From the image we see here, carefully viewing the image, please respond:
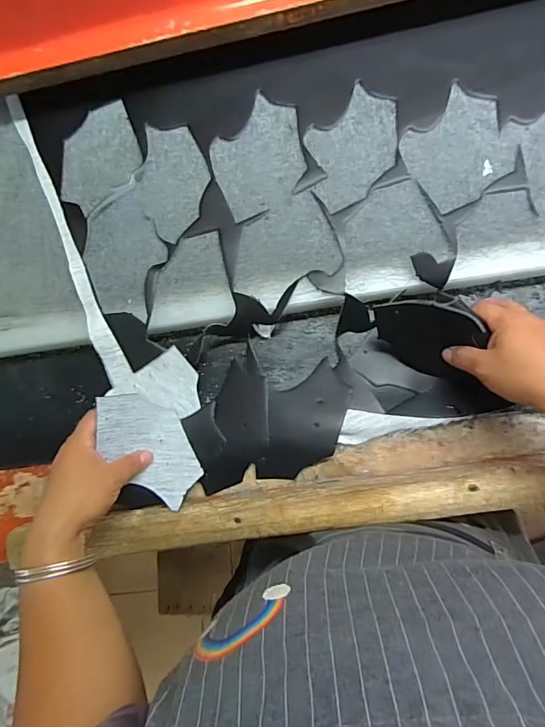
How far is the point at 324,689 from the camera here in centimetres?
18.8

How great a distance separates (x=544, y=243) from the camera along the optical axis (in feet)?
1.470

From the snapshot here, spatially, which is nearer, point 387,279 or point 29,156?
point 387,279

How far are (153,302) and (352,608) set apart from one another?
377mm

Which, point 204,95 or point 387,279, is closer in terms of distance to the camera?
point 387,279

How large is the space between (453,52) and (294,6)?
0.184 m

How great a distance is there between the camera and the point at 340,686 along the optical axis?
0.186 m

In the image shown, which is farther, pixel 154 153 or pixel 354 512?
pixel 154 153

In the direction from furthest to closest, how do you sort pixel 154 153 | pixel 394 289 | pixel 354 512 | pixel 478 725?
pixel 154 153 → pixel 394 289 → pixel 354 512 → pixel 478 725

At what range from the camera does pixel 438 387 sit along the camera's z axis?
1.528ft

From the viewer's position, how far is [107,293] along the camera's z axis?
19.72 inches

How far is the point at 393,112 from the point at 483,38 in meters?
0.125

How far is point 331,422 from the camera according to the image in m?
0.461

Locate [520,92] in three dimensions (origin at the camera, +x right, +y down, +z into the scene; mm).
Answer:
(272, -296, 474)

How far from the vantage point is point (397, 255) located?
46.8 centimetres

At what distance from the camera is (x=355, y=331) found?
49.1 cm

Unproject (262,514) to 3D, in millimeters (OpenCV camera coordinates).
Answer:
(-10, 148, 425)

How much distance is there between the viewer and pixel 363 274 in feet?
1.539

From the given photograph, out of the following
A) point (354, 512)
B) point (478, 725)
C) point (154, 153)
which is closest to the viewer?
point (478, 725)

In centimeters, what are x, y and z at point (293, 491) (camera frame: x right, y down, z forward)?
(2.1, 13.1, 44.4)

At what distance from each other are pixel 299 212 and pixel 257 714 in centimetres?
44.3

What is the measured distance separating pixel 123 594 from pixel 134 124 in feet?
4.111

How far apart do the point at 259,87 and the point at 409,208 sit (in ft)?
0.756
